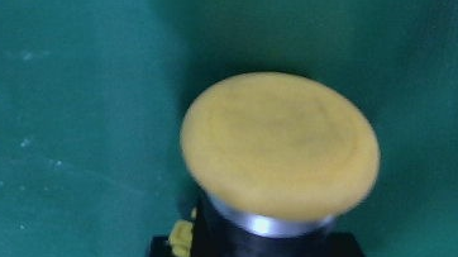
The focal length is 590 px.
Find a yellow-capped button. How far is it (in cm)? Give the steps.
Pixel: (276, 146)
Opposite edges: (182, 126), (377, 165)
Apparent span = √((377 − 182)² + (165 − 126)²) = 199 px
Real span ≈ 4.1 cm
Distance = focal length × real span / apparent span = 590 × 4.1 / 199 = 12.2 cm
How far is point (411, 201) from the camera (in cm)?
14.9
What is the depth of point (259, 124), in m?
0.123
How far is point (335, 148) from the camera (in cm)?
12.0
